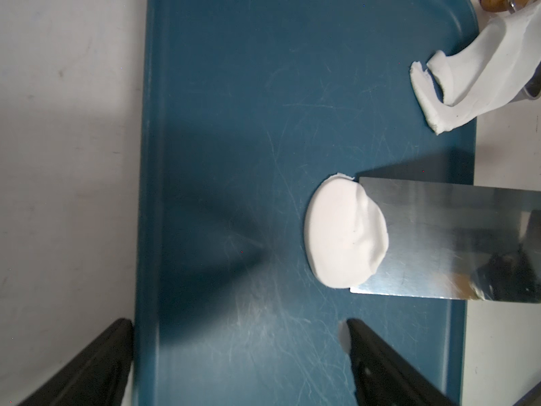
How do I reposition the tool tip sideways and up or down so it's aimed at the dough at pixel [345, 229], in cm? Roughly is fine. Answer in a sentence. The sideways and vertical offset from the gripper's axis to the dough at pixel [345, 229] is 7 centimeters to the right and 1 centimeter up.
need the TCP aimed at the dark blue rectangular board at pixel [280, 102], camera frame up or down? Answer in a sentence. Going by the hand-eye camera, the hand must shift toward the dark blue rectangular board at pixel [280, 102] up.
What's the approach distance from the fingertips to the dark blue rectangular board at pixel [280, 102], in cm? Roughly is fine. Answer in a sentence. In the pointing direction, the distance still to close between the jaws and the dark blue rectangular board at pixel [280, 102] is 7 centimeters.
Sideways adjustment for the dark blue rectangular board at pixel [280, 102], in cm? Roughly is fine. Answer in a sentence. In the left-right direction, the dark blue rectangular board at pixel [280, 102] is displaced from the claw by 2 centimeters to the right.
How much distance separates the camera from the dough at pixel [345, 229], in cm? Roughly is fine. Answer in a sentence. The estimated depth of the dough at pixel [345, 229] from the camera is 14 centimeters.
